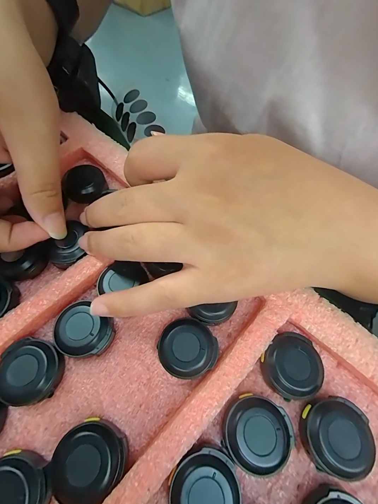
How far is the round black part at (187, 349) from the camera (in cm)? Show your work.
Edges: (187, 318), (187, 379)
Actual size ≈ 3.3 cm
Size in pixels = 379 - 318 = 61 px
Focal length ≈ 250 px
Depth = focal length × actual size / size in pixels = 250 × 3.3 / 61 = 13.5 cm
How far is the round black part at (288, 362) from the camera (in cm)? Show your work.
Edges: (290, 331), (290, 401)
Actual size ≈ 3.6 cm
Size in pixels = 401 - 331 = 70 px
Depth = focal length × actual size / size in pixels = 250 × 3.6 / 70 = 12.9 cm
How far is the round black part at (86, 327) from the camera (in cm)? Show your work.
Edges: (53, 329), (114, 330)
Actual size ≈ 3.3 cm
Size in pixels = √((114 - 53)² + (330 - 329)²) = 61 px
Depth = focal length × actual size / size in pixels = 250 × 3.3 / 61 = 13.5 cm
